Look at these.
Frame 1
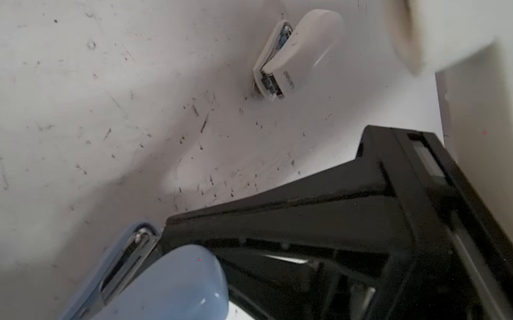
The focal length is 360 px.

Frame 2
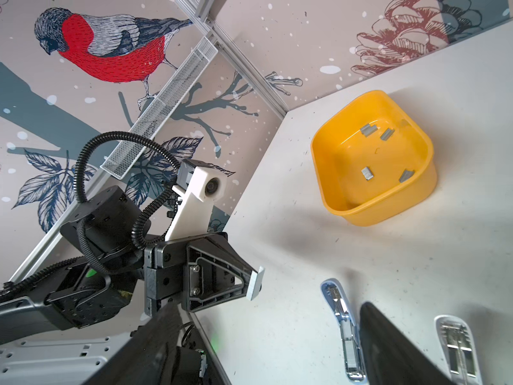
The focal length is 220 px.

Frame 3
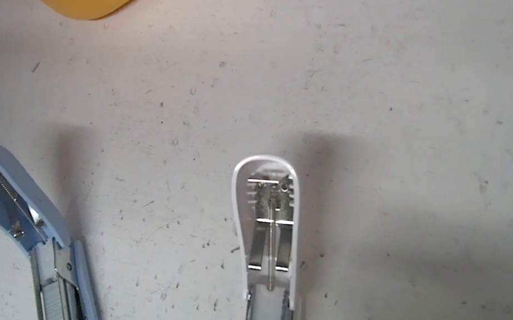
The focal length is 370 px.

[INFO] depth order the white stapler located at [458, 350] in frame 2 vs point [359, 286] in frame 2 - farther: Point [359, 286] in frame 2.
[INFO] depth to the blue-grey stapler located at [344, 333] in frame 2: 27.2 cm.
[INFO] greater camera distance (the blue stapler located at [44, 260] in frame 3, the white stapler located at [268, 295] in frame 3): The blue stapler.
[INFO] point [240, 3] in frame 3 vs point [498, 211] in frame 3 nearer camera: Point [498, 211] in frame 3.
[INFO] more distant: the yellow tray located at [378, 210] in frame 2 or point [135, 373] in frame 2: The yellow tray located at [378, 210] in frame 2.
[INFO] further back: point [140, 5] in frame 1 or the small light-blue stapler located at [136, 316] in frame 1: Point [140, 5] in frame 1.
